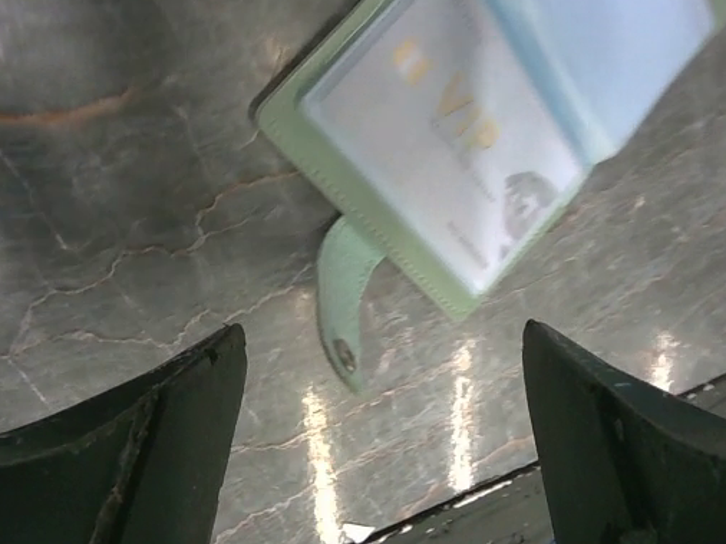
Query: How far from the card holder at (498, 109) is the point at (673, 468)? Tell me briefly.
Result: Around 127 mm, point to point.
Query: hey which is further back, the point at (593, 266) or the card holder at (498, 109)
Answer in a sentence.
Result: That's the point at (593, 266).
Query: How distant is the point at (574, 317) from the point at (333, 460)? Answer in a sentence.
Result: That's roughly 118 mm.
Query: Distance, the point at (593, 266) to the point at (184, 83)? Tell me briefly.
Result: Around 174 mm.
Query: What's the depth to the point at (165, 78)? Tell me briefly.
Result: Approximately 138 mm.
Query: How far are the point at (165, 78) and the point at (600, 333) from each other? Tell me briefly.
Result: 208 mm or so.
